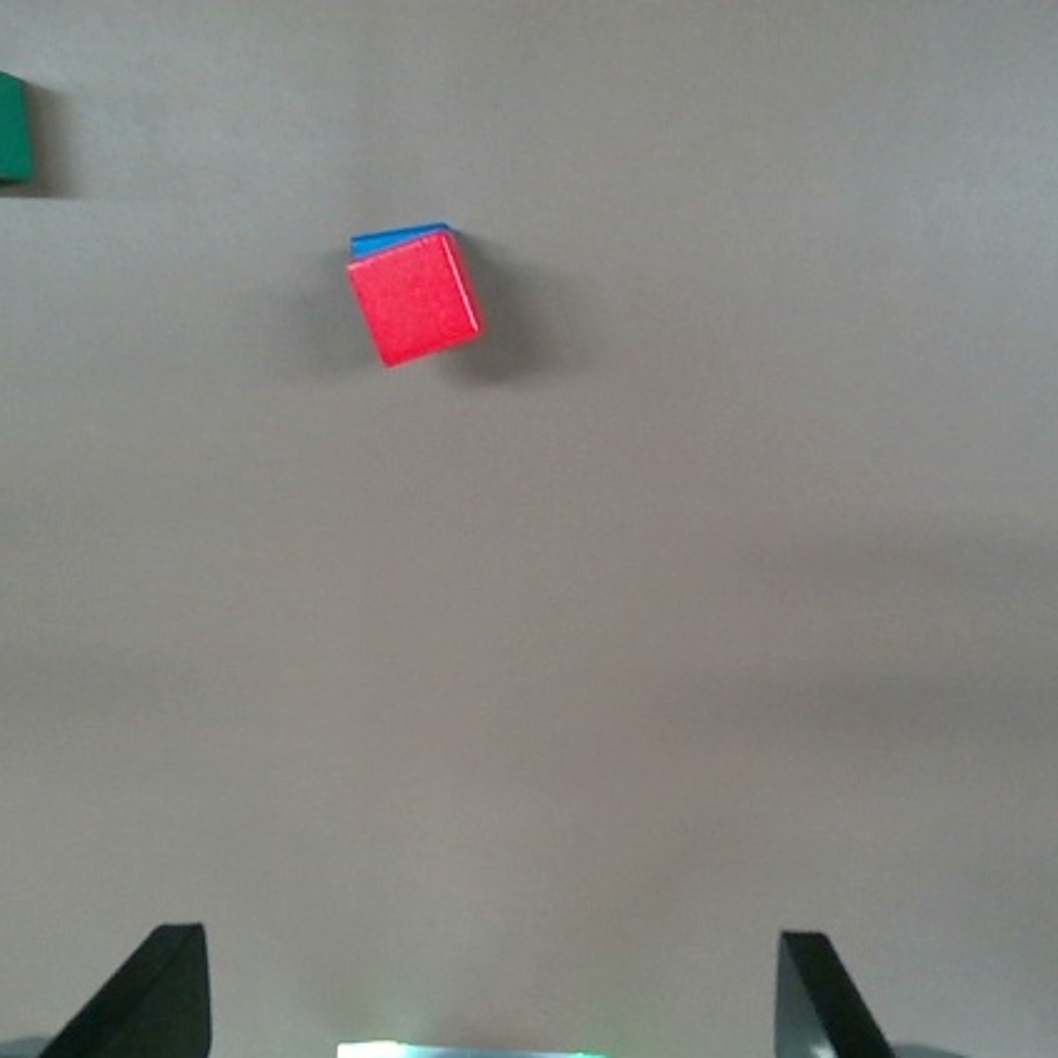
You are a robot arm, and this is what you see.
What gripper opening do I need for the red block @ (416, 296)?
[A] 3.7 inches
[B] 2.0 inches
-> B
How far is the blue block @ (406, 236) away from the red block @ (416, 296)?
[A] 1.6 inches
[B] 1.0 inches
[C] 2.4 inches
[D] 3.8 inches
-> A
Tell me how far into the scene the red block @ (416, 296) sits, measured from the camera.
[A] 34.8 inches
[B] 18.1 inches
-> B
